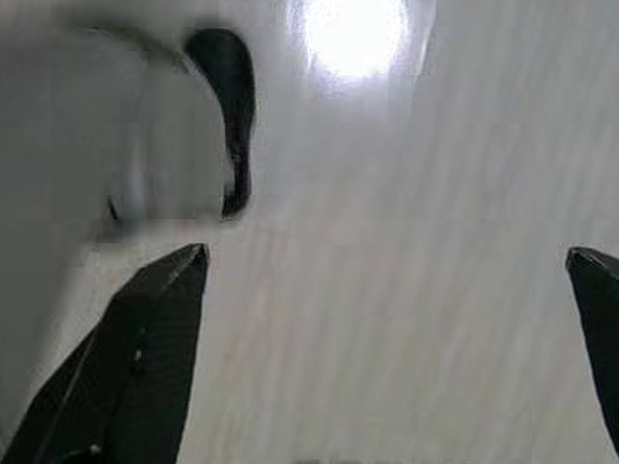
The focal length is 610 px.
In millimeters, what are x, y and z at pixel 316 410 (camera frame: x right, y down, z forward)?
(9, 207, 723)

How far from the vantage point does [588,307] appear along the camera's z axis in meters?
0.11

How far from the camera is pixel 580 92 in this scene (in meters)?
0.59

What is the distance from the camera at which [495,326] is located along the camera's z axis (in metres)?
0.69

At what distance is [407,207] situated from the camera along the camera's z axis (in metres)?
0.65

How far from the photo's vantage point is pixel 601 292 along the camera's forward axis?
10.0cm

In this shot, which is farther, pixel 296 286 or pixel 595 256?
pixel 296 286

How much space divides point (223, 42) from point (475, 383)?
47.6 centimetres

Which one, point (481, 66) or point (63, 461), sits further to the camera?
point (481, 66)

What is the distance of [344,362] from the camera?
706 millimetres

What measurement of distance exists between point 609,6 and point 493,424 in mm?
487

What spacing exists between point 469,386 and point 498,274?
0.466 ft

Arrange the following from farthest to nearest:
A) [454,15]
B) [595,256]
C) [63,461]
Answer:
[454,15]
[595,256]
[63,461]

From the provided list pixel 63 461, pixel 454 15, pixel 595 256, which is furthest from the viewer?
pixel 454 15

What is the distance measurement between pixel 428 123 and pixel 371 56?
9.5 centimetres

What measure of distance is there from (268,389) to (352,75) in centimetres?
36.6

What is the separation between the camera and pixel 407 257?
668 mm

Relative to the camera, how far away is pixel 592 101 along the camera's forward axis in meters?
0.60

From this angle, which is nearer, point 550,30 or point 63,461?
point 63,461

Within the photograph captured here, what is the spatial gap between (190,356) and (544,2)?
0.58 m

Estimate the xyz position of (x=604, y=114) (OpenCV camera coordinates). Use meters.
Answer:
(0.304, -0.120, 0.602)

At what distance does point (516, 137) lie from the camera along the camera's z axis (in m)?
0.62

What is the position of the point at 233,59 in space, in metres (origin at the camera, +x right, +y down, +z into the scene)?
(-0.070, -0.160, 0.558)
